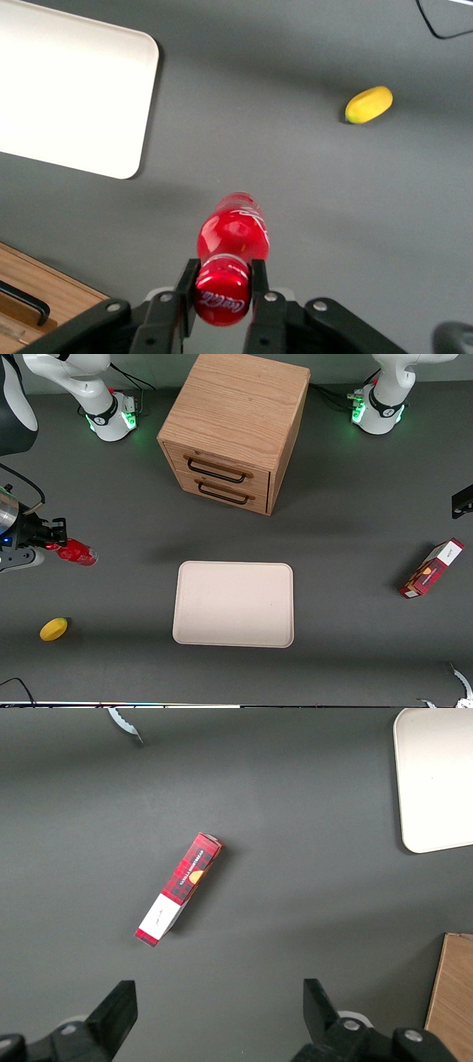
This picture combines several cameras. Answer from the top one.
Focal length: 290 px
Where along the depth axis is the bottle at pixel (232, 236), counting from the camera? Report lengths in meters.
0.171
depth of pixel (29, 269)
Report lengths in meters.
0.540
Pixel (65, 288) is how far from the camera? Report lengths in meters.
0.545
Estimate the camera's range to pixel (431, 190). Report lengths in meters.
0.558
